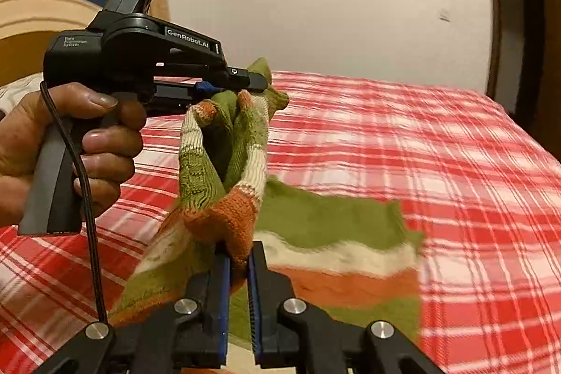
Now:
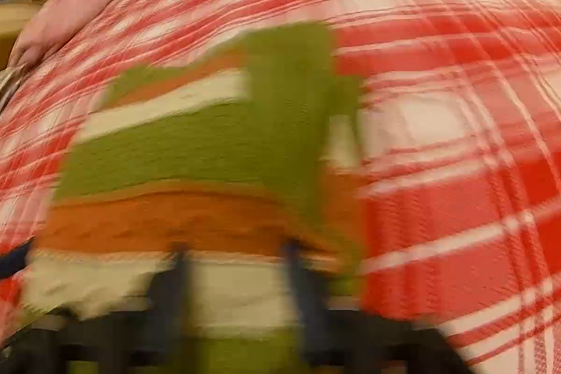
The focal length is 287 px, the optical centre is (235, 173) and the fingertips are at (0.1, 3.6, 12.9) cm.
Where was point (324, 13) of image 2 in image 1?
[402, 184]
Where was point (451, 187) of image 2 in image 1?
[457, 305]
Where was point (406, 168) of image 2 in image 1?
[436, 291]
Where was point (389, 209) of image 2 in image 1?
[427, 309]
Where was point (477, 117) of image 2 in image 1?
[479, 275]
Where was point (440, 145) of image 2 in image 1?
[456, 284]
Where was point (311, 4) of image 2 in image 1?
[393, 173]
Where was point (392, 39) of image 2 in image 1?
[441, 217]
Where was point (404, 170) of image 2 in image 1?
[435, 292]
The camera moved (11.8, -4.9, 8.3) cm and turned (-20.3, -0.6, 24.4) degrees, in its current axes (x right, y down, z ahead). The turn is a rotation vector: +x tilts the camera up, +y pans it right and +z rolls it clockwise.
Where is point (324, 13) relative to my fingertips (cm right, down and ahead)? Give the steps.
In image 1: (402, 184)
Lens distortion: too large to triangulate
Depth ~ 23.9 cm
Right of the camera ~ 8.8 cm
Down from the camera ~ -15.7 cm
From the fingertips = (right, down, depth) - fingertips = (8.8, -15.7, 23.9) - (0.1, 3.6, 12.9) = (8.7, -19.3, 11.0) cm
Between the fingers? no
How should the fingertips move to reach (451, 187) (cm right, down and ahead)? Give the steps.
In image 1: (457, 305)
Lens distortion: too large to triangulate
Depth ~ 11.6 cm
Right of the camera ~ 11.1 cm
Down from the camera ~ 0.7 cm
From the fingertips = (right, down, depth) - fingertips = (11.1, 0.7, 11.6) - (0.1, 3.6, 12.9) = (11.0, -2.9, -1.3) cm
Between the fingers? no
